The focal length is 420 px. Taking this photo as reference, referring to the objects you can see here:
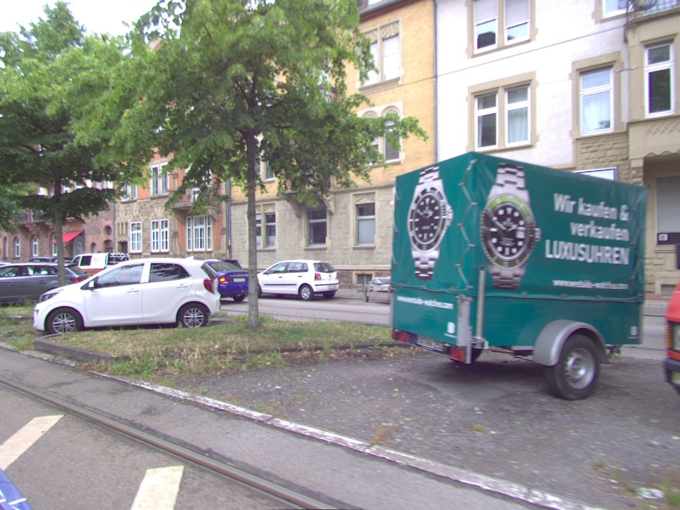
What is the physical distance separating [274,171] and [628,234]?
5886 mm

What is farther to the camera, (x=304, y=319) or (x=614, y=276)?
(x=304, y=319)

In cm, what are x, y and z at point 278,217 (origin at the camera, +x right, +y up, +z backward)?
(-314, 183, -2128)

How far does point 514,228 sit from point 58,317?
8.03 m

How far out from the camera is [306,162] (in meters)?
7.64

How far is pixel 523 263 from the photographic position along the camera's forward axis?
416 centimetres

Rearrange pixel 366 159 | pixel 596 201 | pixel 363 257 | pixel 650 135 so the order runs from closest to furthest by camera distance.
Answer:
pixel 596 201
pixel 366 159
pixel 650 135
pixel 363 257

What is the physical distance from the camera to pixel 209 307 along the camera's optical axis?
852cm

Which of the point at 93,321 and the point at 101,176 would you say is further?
the point at 101,176

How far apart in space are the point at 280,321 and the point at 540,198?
22.5ft

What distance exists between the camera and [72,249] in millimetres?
33799

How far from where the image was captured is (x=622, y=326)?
4.75 meters

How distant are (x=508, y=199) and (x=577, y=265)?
110 cm

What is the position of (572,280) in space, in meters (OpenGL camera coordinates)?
(2.35, -0.25, -4.42)

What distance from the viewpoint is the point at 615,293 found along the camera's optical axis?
4.73 m

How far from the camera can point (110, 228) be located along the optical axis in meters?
30.0

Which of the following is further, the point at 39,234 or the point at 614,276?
the point at 39,234

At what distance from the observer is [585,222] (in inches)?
179

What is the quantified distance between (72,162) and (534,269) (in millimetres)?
11888

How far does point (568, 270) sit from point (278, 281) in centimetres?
1230

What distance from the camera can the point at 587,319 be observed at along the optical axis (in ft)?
13.9

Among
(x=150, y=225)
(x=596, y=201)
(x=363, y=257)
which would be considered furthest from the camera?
(x=150, y=225)

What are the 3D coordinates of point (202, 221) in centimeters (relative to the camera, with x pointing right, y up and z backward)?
(-887, 212, -2684)
